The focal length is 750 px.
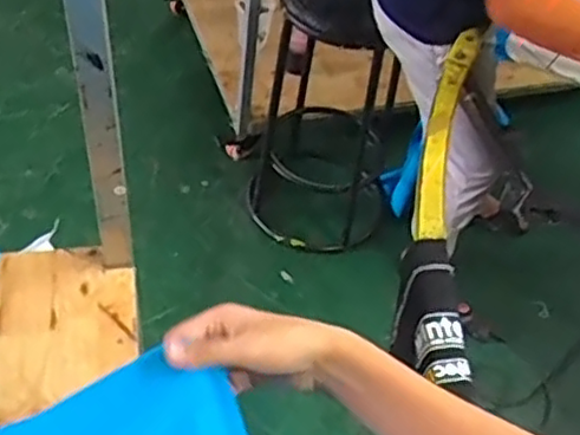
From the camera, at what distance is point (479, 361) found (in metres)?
1.82

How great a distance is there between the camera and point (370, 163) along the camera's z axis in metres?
1.97

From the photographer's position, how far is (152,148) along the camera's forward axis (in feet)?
7.72

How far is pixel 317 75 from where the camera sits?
2240mm

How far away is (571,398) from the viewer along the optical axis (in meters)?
1.89

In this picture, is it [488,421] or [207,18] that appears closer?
[488,421]

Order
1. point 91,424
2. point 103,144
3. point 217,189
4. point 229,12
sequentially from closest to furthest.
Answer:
1. point 91,424
2. point 103,144
3. point 217,189
4. point 229,12

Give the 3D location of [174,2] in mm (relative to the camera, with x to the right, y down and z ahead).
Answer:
(-370, -686, 2387)

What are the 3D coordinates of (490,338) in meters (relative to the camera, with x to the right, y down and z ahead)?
(0.498, 0.300, 1.872)

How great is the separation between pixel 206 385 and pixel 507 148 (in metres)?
1.10

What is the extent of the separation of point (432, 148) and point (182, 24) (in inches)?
53.29

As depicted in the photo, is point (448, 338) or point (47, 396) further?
point (448, 338)

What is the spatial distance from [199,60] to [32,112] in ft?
1.67

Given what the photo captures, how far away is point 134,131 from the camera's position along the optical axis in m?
2.31

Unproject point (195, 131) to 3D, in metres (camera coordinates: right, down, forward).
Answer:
(-0.292, -0.265, 2.319)

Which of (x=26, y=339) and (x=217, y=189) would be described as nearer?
(x=26, y=339)

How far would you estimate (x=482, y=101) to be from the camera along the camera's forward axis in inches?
57.06

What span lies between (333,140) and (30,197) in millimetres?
835

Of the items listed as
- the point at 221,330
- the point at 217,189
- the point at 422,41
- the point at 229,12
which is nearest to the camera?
the point at 221,330

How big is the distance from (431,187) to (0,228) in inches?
47.81

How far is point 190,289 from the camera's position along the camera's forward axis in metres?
1.84

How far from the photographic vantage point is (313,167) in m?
2.07

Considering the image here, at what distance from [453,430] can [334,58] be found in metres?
1.72
